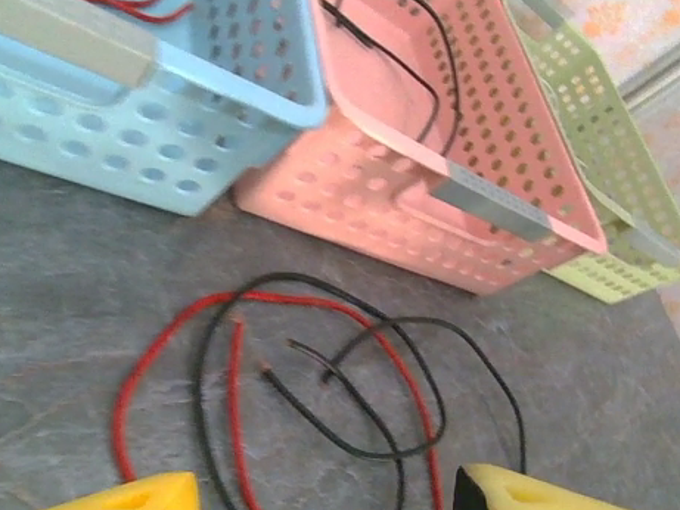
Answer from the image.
[INFO] the spot at pixel <59, 488> observed depth: 166 mm.
[INFO] the spot at pixel <145, 149> depth from viewpoint: 207 mm.
[INFO] Euclidean distance the spot at pixel <391, 6> to the spot at pixel <59, 488>: 452 mm.
[INFO] depth to the spot at pixel <356, 479>: 241 mm.
[INFO] depth order the spot at pixel <391, 6> vs the spot at pixel <303, 376> - farther: The spot at pixel <391, 6>.
[INFO] distance the spot at pixel <564, 195> to the spot at pixel <145, 149>: 260 mm.
[INFO] depth reading for the spot at pixel <373, 305>: 307 mm.
